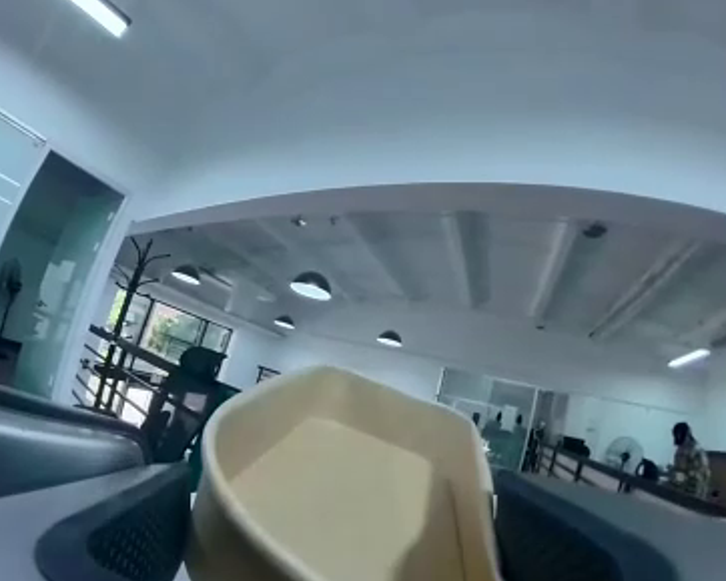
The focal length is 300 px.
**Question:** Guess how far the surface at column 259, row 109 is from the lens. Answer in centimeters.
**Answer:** Roughly 243.1 centimeters.

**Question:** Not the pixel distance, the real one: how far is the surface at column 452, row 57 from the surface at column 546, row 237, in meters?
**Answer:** Roughly 2.813 meters.

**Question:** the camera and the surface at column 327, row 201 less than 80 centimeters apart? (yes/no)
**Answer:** No.

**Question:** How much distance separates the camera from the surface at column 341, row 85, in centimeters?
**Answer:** Roughly 208.1 centimeters.

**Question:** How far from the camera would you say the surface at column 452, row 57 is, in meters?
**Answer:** Roughly 1.756 meters.

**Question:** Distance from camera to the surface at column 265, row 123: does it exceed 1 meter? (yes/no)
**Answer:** Yes.

